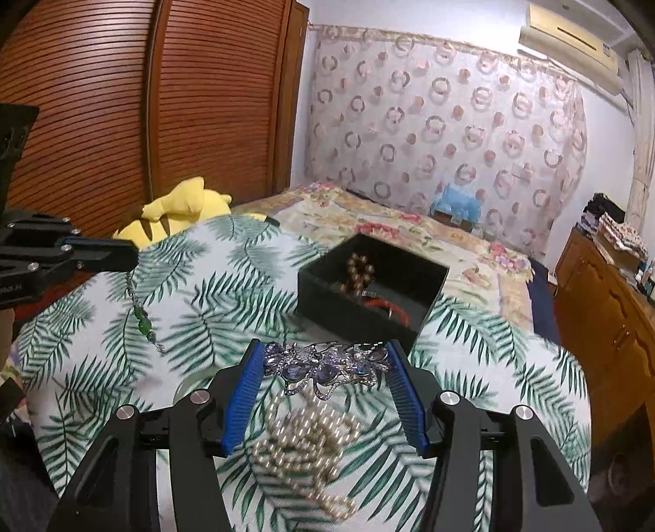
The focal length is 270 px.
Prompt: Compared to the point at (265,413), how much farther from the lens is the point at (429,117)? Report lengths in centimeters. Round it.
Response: 149 centimetres.

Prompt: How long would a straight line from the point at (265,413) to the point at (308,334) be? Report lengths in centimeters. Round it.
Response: 10 centimetres.

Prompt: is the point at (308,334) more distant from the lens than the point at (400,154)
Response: No.

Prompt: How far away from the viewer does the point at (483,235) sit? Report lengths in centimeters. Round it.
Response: 181 centimetres.

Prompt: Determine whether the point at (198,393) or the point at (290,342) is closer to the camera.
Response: The point at (198,393).

